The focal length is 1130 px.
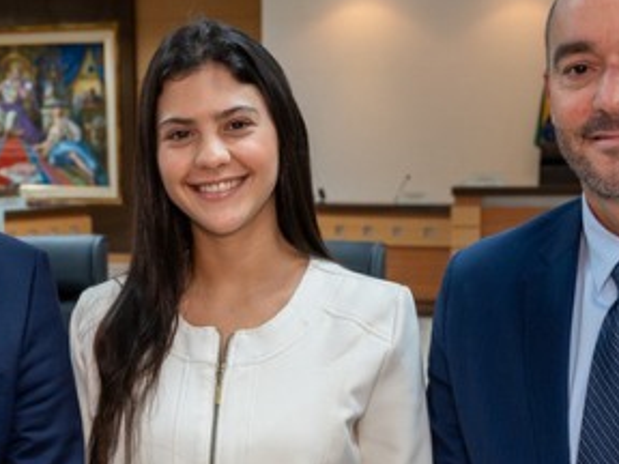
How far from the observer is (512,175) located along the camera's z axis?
11.8 metres

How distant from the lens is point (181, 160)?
1.58m

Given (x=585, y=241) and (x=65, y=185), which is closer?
(x=585, y=241)

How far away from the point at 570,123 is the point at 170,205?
1.90 ft

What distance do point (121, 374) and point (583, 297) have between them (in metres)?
0.63

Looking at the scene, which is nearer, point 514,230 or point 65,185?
point 514,230

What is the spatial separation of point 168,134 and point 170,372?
33 cm

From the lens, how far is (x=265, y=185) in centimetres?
160

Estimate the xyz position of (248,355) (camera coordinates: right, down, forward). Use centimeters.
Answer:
(-8, 17, 154)

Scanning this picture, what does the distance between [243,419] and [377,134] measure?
1073cm

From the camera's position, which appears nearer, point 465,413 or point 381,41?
point 465,413

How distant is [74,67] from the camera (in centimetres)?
1326

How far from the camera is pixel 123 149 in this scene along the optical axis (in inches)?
523

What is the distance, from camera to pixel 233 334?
1573 mm

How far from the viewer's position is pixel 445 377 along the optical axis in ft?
5.12

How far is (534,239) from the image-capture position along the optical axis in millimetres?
1575

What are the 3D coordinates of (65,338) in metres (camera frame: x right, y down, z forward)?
(-0.33, 0.15, 1.53)

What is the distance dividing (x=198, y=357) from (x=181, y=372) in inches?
1.2

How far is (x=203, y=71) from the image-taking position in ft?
5.16

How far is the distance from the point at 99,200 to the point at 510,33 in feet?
16.5

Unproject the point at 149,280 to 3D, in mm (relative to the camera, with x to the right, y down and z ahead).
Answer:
(-229, 70, 1612)
